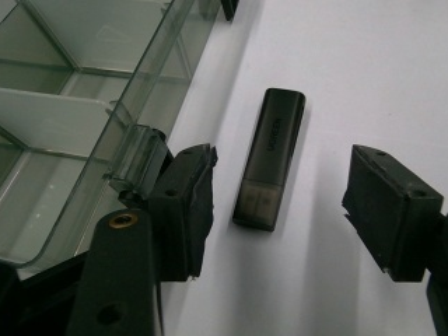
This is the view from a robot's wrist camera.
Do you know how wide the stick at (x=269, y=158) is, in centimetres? 1.7 cm
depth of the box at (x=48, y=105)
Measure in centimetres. 9.9 cm
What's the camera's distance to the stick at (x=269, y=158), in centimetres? 12.1 cm
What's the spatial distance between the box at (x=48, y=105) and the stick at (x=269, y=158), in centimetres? 7.8 cm
